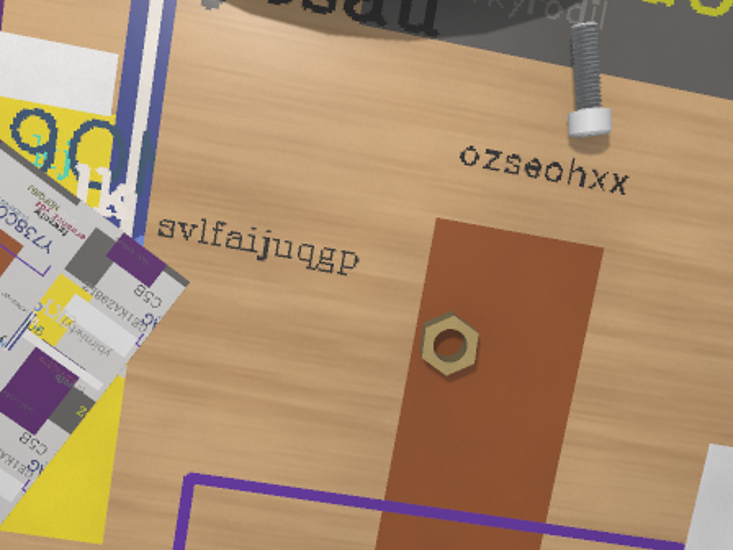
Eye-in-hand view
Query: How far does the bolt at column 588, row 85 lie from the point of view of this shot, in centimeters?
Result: 18.8
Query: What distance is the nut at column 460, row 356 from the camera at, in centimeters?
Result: 20.0
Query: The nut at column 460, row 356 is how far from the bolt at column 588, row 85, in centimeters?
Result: 8.8
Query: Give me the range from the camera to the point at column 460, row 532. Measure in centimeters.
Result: 21.4
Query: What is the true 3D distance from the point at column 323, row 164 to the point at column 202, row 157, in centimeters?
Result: 3.6
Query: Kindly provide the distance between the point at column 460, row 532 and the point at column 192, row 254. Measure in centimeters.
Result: 12.3
